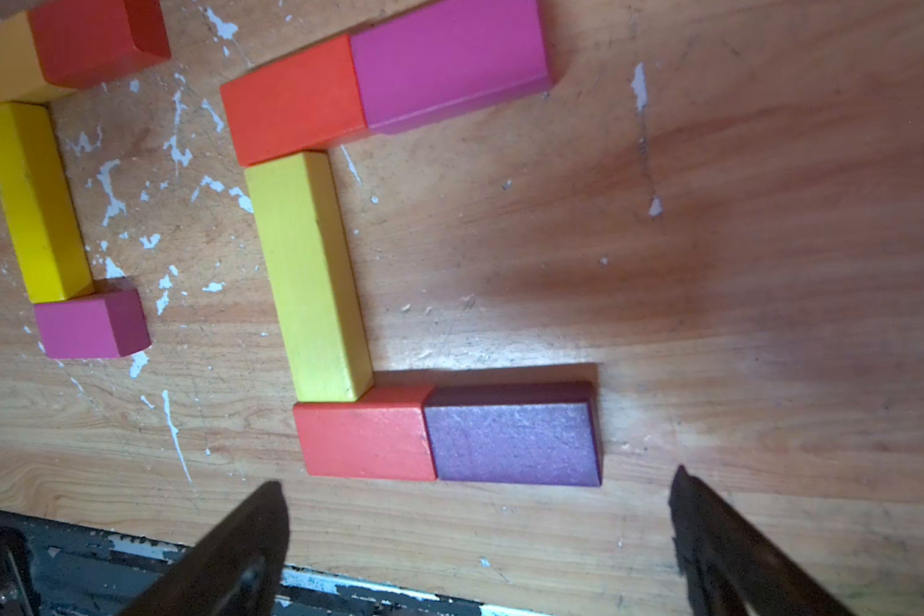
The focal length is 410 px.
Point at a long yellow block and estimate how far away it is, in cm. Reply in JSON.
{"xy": [291, 184], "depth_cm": 15.1}
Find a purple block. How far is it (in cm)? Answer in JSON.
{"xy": [450, 59], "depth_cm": 12.4}
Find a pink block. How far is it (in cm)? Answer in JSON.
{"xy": [97, 326], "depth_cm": 20.1}
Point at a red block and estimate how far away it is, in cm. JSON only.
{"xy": [100, 35], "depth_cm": 16.7}
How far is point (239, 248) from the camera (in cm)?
18.2
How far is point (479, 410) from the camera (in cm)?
14.3
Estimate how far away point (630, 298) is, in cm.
13.3
